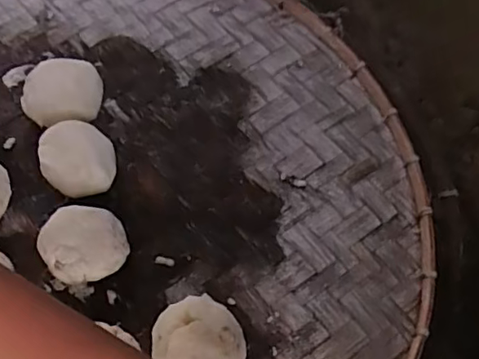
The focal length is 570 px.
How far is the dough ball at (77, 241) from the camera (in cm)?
54.1
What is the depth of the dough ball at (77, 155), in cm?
57.7
